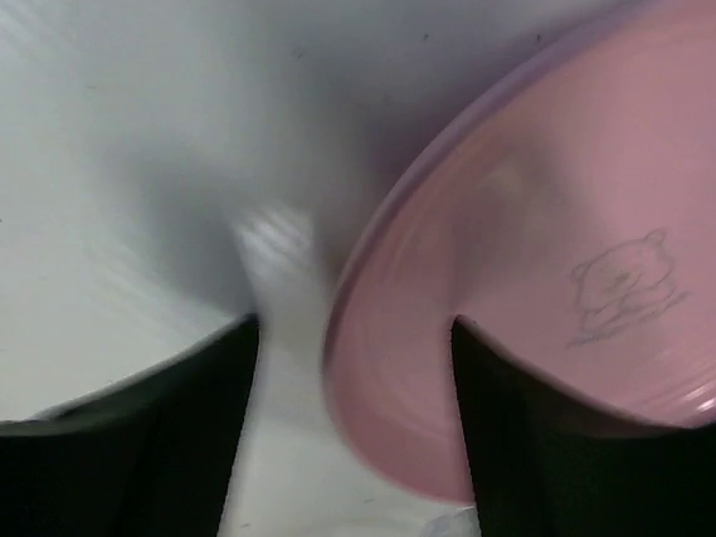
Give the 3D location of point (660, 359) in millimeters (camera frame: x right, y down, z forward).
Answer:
(113, 34, 180)

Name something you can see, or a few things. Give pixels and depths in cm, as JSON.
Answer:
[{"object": "pink plate", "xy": [588, 203], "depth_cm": 13.1}]

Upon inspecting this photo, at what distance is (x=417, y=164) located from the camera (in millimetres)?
118

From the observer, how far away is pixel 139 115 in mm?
103

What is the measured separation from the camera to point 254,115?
0.107 m

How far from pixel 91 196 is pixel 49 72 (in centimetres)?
2.8

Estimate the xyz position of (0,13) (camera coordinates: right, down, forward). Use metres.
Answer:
(-0.064, -0.046, 0.089)

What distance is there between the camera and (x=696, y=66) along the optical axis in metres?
0.109

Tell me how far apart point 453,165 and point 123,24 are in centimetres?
7.4

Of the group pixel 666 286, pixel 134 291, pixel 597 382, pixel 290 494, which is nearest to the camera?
pixel 134 291

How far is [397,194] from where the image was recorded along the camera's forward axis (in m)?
0.123

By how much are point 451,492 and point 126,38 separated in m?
0.181

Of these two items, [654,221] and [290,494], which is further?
[290,494]

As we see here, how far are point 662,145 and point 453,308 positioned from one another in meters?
0.071

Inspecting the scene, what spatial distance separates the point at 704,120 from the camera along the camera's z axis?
0.383ft

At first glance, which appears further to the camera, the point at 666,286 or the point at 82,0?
the point at 666,286

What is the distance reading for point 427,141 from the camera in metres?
0.116

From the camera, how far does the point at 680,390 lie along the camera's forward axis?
0.193 meters
